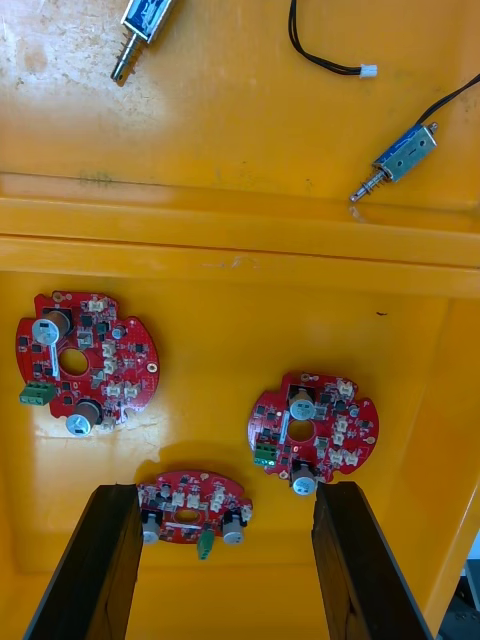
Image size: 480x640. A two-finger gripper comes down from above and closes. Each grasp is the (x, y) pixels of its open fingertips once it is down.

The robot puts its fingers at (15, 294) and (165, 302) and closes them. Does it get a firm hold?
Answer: No

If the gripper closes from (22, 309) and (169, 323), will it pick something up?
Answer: Yes

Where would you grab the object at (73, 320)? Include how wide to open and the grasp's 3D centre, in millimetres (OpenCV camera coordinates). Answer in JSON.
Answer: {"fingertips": [[19, 386], [160, 399]], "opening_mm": 90, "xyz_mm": [-91, 54, 256]}

